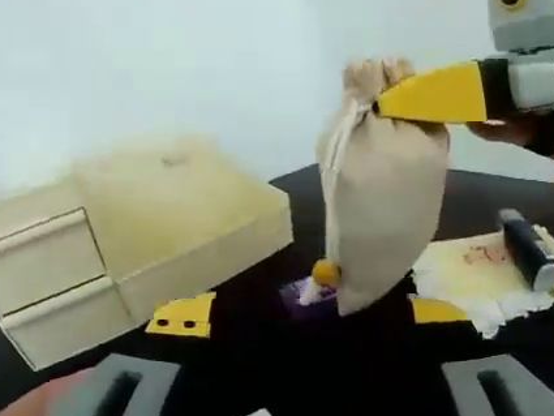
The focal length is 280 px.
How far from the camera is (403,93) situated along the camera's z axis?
95 mm

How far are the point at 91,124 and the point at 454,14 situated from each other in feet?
2.25

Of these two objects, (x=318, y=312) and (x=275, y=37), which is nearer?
(x=318, y=312)

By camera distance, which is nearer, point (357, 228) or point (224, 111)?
point (357, 228)

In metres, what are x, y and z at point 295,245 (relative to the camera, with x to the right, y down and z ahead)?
(0.022, 0.047, 0.337)

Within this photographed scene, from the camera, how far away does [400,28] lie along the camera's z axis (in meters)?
0.46

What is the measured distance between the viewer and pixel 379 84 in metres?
0.10

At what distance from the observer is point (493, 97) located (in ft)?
0.27

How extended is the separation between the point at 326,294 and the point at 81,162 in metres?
0.37

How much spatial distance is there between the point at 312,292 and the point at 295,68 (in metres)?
0.55

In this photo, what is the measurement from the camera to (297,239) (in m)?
0.35

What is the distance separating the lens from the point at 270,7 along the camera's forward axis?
0.50 meters

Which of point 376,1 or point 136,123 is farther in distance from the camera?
point 376,1

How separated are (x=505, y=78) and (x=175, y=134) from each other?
44.2cm

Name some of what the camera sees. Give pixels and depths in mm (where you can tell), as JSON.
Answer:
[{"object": "beige drawstring bag", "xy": [381, 202], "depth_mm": 108}, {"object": "black table", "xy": [339, 382], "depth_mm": 152}, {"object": "pale wooden drawer cabinet", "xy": [123, 241]}, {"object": "black bottle", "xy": [528, 249], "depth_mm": 161}, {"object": "purple bottle", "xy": [306, 292], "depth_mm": 208}, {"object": "white cloth", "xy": [495, 275], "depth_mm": 180}]

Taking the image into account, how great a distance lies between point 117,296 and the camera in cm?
20.2

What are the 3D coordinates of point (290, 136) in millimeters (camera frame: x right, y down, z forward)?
(29, -165, 624)

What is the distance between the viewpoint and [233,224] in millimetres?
298
